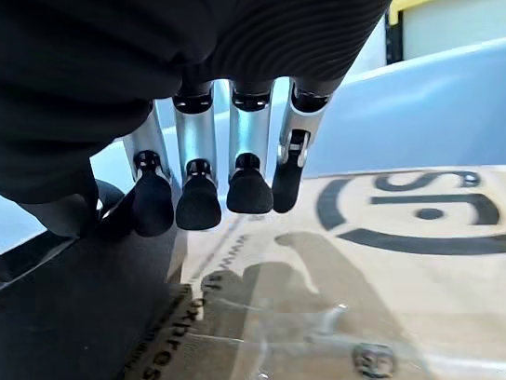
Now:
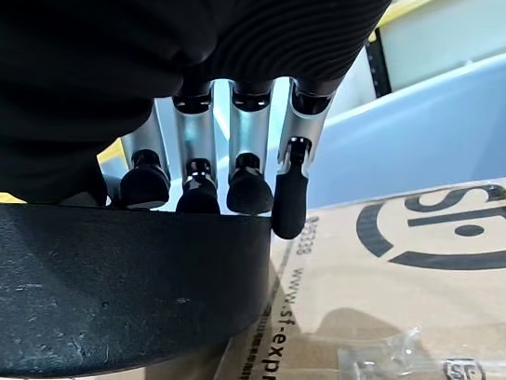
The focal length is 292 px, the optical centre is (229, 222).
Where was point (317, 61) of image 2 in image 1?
on the gripper
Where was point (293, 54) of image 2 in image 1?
on the gripper
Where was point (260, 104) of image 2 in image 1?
on the gripper
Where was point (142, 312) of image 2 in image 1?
moved
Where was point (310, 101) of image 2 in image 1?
on the gripper
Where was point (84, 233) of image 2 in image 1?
on the gripper
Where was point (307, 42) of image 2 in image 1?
on the gripper
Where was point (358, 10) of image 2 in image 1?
on the gripper
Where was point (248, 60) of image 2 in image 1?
on the gripper
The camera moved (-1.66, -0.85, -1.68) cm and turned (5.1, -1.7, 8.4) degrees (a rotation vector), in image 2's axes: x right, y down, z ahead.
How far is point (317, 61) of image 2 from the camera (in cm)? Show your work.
Match in image 1: it moves with the camera, so can't triangulate
Depth by eye: about 7.1 cm
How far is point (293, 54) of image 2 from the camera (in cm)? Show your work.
Match in image 1: it moves with the camera, so can't triangulate
Depth by eye: about 6.9 cm
